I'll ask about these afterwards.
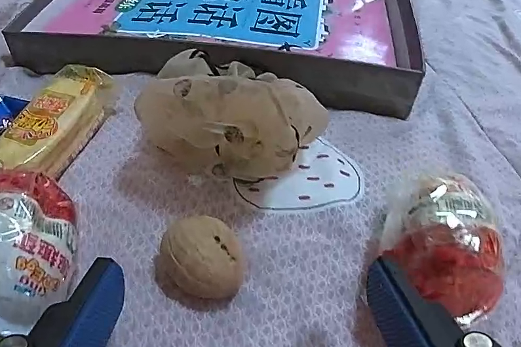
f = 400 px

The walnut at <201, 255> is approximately 0.035 m in width.
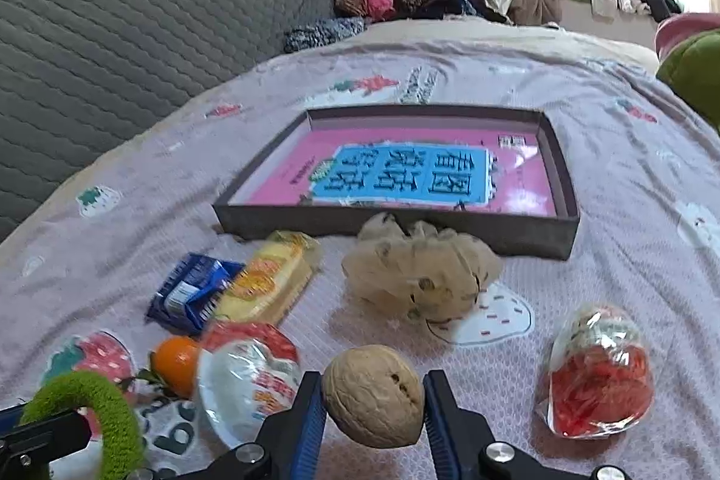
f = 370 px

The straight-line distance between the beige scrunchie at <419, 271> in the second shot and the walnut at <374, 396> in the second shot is 0.083 m.
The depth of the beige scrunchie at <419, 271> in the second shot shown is 0.172 m.
